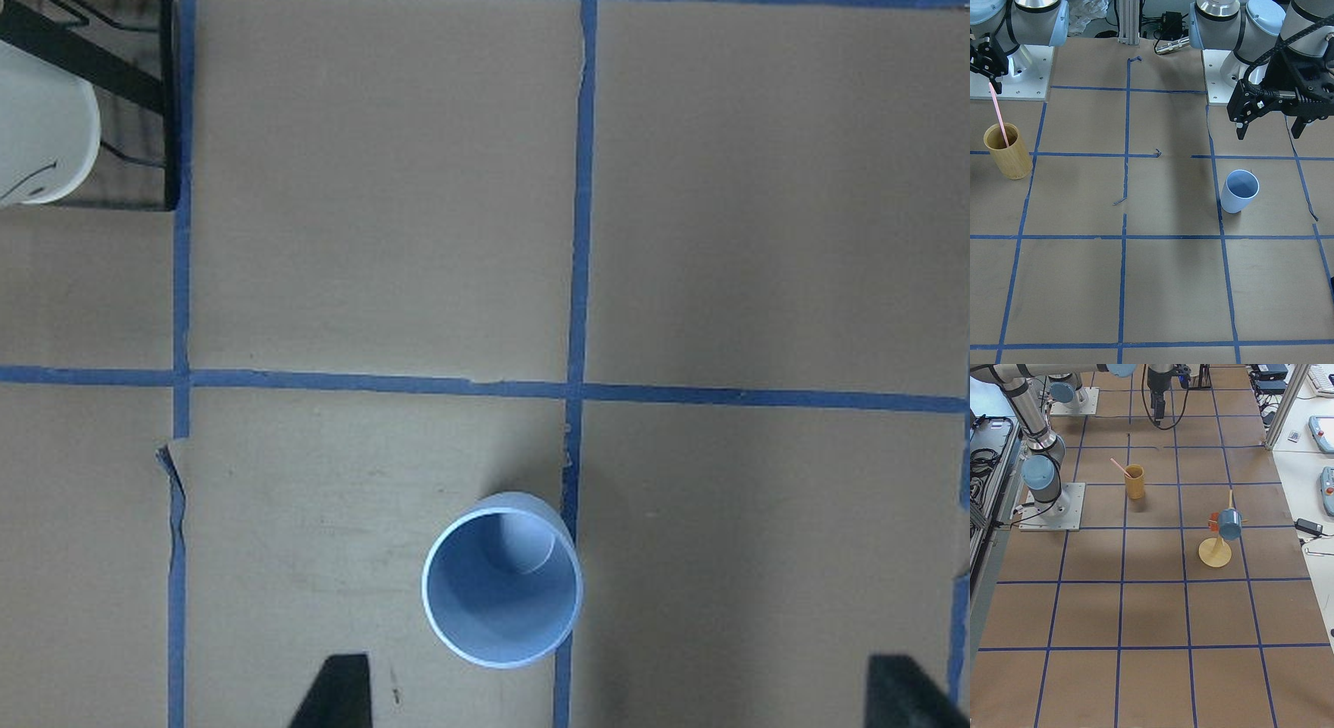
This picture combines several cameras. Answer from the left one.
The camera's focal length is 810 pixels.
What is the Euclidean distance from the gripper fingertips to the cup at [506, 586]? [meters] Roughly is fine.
About 0.33 meters.
